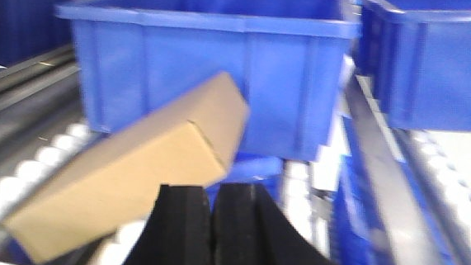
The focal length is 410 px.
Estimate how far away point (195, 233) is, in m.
0.092
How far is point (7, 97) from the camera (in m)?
0.640
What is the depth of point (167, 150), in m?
0.317
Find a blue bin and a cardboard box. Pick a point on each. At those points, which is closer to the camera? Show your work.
Blue bin: pixel (215, 51), depth ≈ 45.3 cm
Cardboard box: pixel (131, 167), depth ≈ 32.9 cm
Comparison: 32.9 < 45.3
Closer to the camera: cardboard box
